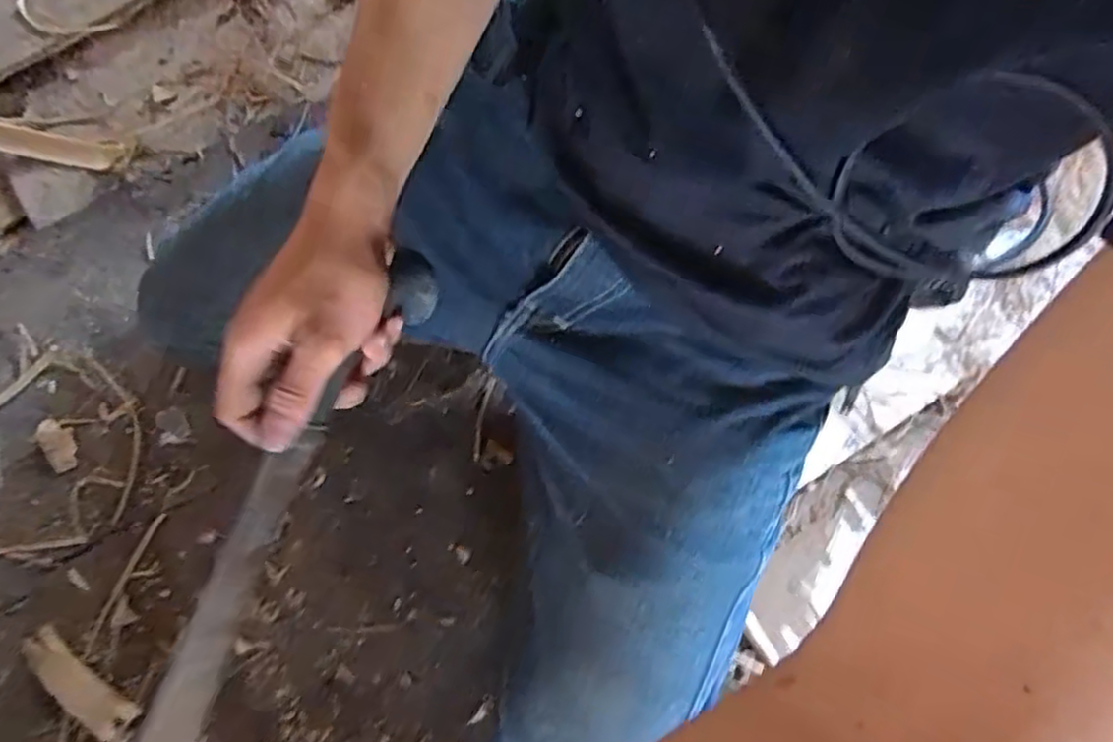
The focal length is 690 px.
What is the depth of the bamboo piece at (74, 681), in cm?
66.5
